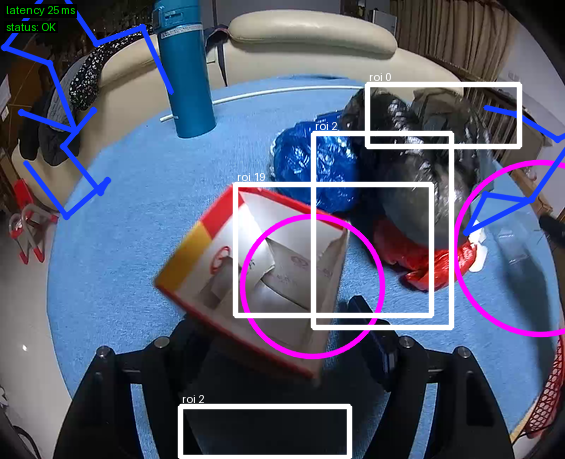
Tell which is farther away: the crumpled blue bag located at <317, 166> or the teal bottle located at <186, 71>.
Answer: the teal bottle
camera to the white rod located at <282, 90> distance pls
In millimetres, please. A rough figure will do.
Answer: around 418 mm
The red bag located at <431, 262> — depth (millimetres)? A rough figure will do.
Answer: around 112 mm
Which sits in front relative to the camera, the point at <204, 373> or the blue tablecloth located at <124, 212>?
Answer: the point at <204, 373>
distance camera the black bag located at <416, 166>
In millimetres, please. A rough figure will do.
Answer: around 84 mm
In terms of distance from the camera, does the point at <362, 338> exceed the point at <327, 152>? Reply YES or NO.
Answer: NO
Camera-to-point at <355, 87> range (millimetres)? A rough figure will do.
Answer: around 485 mm
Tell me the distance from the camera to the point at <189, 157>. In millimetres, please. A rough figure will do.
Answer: around 242 mm
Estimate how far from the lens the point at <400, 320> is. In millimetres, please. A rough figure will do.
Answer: around 124 mm
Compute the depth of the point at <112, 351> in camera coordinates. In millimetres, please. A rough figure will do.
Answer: around 60 mm
